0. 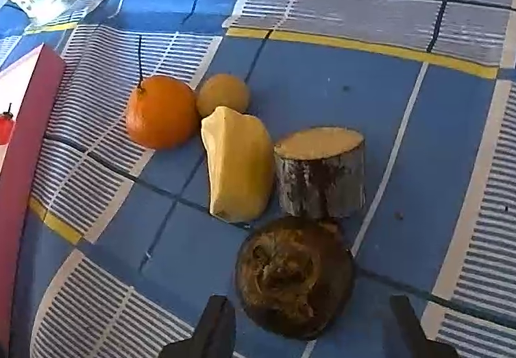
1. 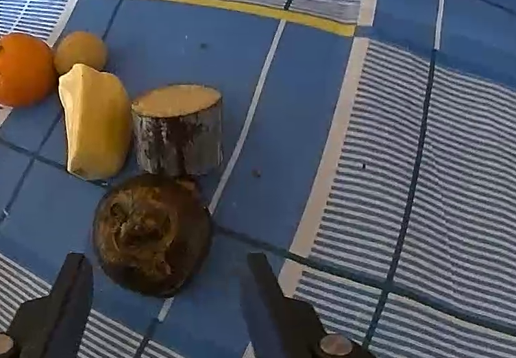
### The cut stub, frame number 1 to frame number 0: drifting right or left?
right

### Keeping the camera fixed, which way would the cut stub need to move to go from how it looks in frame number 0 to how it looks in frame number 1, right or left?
left

